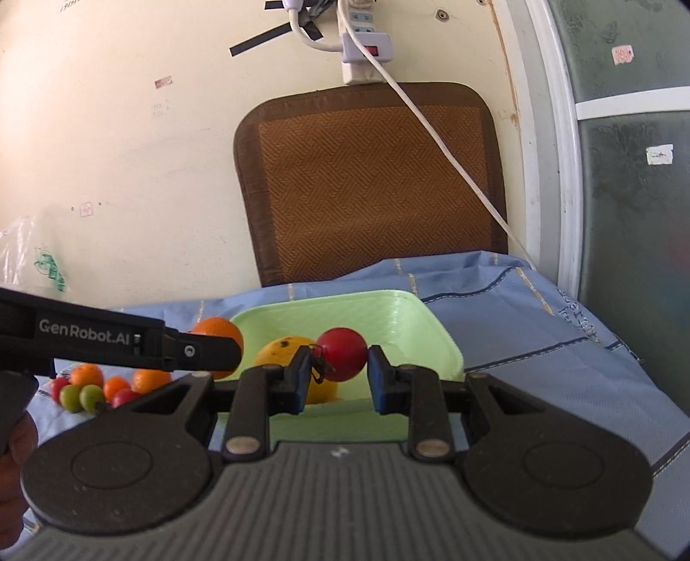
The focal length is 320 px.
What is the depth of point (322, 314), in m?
0.310
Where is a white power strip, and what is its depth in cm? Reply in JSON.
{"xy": [367, 48], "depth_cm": 32.7}
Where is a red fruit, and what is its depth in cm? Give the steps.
Pixel: (344, 354)
Endpoints: (333, 328), (351, 378)
Apparent size = sqrt((351 - 333)^2 + (378 - 328)^2) = 53 px
True size ≈ 2.4 cm
Depth = focal length * true size / apparent size = 320 * 2.4 / 53 = 14.5 cm
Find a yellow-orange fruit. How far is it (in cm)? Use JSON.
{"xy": [280, 350], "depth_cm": 20.3}
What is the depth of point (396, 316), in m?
0.295
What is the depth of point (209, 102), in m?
0.400
